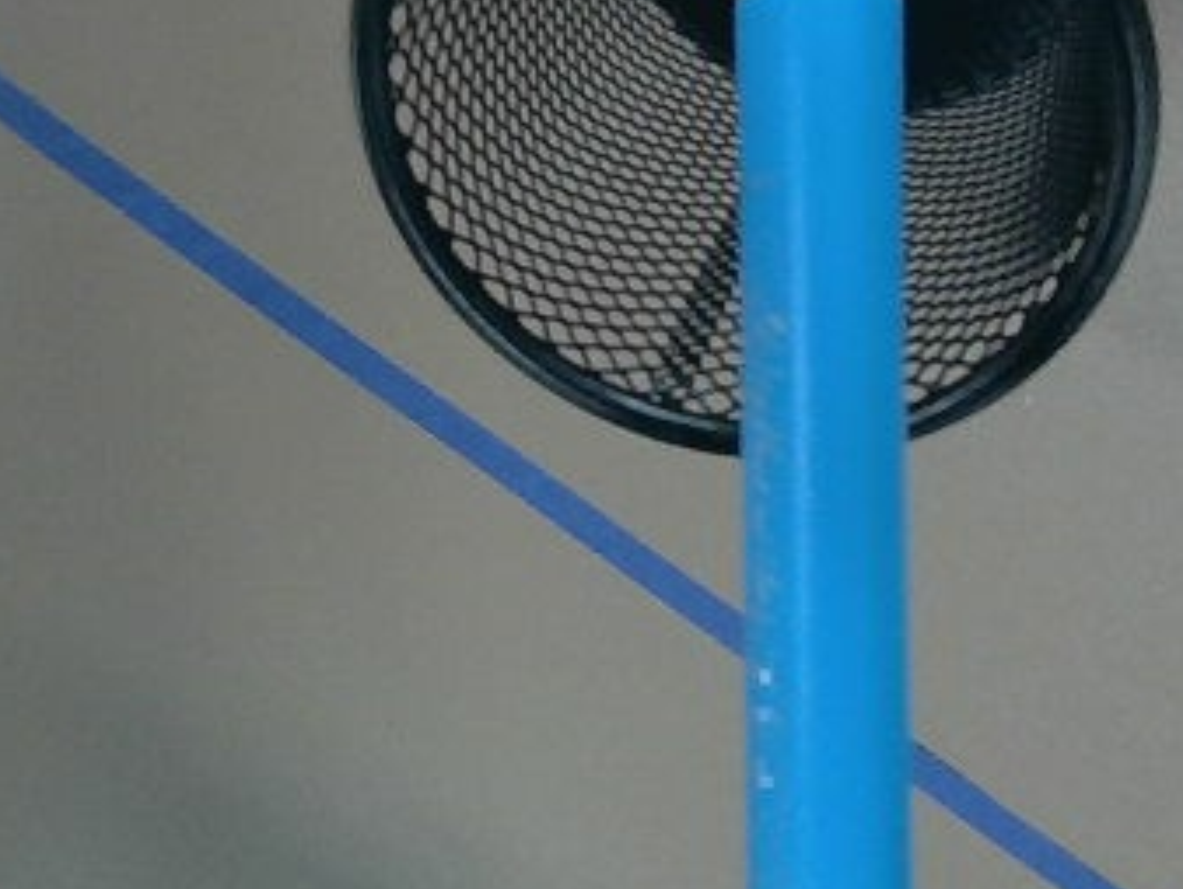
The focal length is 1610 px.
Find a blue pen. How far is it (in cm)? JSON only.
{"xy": [827, 509], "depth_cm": 13.8}
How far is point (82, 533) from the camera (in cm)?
38.4
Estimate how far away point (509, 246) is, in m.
0.210
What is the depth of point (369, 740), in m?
0.395
